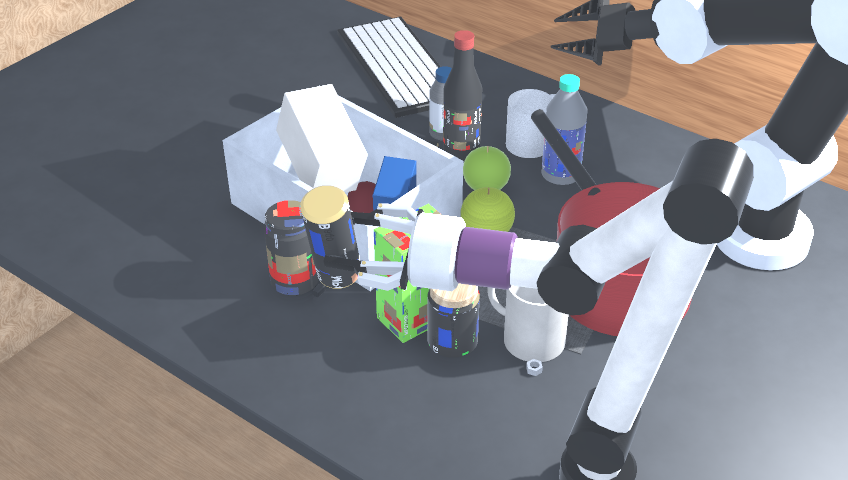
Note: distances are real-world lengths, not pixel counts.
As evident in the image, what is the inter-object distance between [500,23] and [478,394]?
89.2 cm

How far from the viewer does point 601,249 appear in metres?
1.179

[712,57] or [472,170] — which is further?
[712,57]

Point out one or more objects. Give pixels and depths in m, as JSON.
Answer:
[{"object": "keyboard", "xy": [393, 63], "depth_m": 2.077}]

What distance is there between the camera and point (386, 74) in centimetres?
205.1

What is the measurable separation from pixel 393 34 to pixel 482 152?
471 millimetres

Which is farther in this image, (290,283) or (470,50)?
(470,50)

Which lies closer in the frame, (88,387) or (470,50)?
(470,50)

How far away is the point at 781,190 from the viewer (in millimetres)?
1574

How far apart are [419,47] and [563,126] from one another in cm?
45.7

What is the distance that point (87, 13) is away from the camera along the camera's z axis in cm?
220.4

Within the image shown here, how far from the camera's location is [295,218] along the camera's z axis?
156.9 cm

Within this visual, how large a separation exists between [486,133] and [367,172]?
230 mm

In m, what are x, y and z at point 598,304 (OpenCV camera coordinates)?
(0.234, 0.086, 1.547)

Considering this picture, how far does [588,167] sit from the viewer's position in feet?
6.122

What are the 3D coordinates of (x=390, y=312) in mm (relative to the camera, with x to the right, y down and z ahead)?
(-45, 98, 1556)

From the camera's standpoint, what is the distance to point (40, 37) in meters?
2.135

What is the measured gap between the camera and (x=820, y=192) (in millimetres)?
1815
